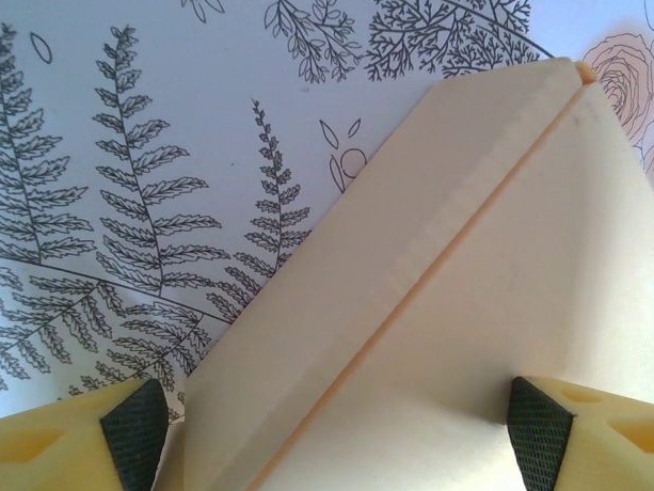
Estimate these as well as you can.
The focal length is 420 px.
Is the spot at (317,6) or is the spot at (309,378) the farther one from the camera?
spot at (317,6)
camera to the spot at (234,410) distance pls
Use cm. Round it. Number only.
8
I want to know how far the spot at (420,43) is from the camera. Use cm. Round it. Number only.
10
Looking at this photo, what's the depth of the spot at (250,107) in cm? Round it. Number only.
9
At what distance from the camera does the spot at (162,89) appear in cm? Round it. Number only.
9
